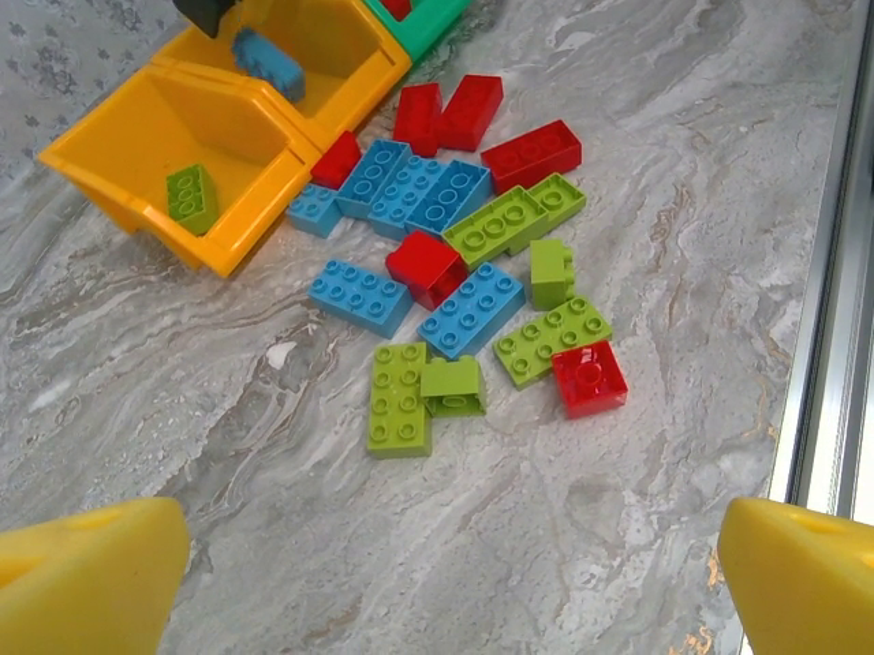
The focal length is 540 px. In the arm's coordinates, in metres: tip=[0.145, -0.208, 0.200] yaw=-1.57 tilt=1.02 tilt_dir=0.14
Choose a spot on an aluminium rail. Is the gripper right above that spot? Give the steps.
Aluminium rail: pixel (833, 343)
Going straight down, the gripper lands at: (542, 612)
Error right in the picture ≈ 0.167 m
Error up in the picture ≈ 0.127 m
Picture right, in the arm's axes = (cos(yaw), sin(yaw)) = (cos(-1.57), sin(-1.57)) = (0.001, -1.000)
Picture up, in the arm's axes = (-sin(yaw), cos(yaw)) = (1.000, 0.001)
Move = error right × picture right + error up × picture up = 0.167 × (0.001, -1.000) + 0.127 × (1.000, 0.001) = (0.127, -0.167) m
New position = tip + move = (0.145, -0.208) + (0.127, -0.167) = (0.272, -0.375) m
Distance to move = √(0.127² + (-0.167)²) = 0.210 m
Lined up (within 0.02 m)? 0.210 ≥ 0.02, so no
